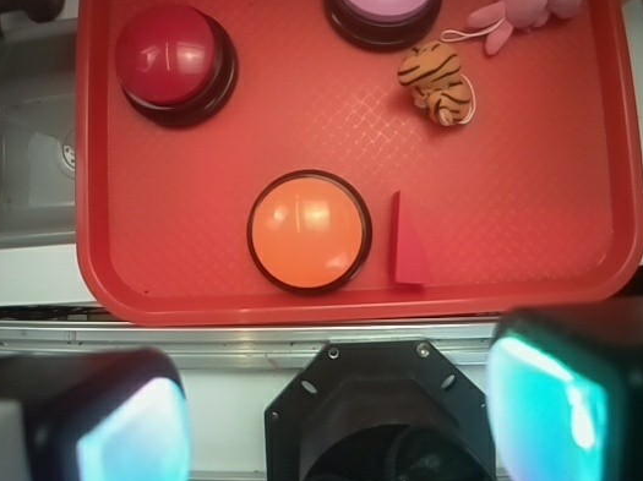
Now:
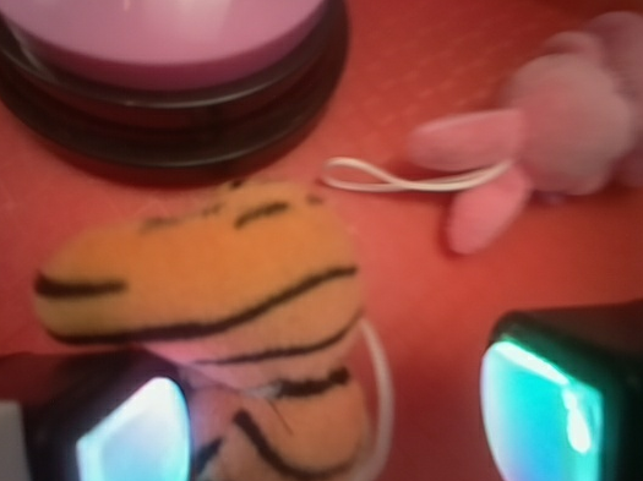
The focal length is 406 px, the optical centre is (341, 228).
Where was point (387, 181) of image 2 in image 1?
[463, 35]
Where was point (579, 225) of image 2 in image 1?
[545, 39]
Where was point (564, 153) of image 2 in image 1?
[521, 12]
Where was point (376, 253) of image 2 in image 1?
[462, 61]
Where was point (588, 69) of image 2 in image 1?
out of view
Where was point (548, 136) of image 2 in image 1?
[514, 7]
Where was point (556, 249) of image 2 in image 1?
[534, 50]
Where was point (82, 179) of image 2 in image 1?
[367, 53]
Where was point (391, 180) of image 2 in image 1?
[464, 35]
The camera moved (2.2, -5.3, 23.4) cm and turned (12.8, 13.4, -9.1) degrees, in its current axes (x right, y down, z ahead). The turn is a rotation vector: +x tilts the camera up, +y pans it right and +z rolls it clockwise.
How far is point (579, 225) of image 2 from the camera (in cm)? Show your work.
In image 1: (545, 39)
Lens distortion: too large to triangulate
Depth by eye ≈ 12.7 cm
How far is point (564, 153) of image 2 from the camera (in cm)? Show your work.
In image 1: (521, 12)
Lens distortion: too large to triangulate
Depth by eye ≈ 9.6 cm
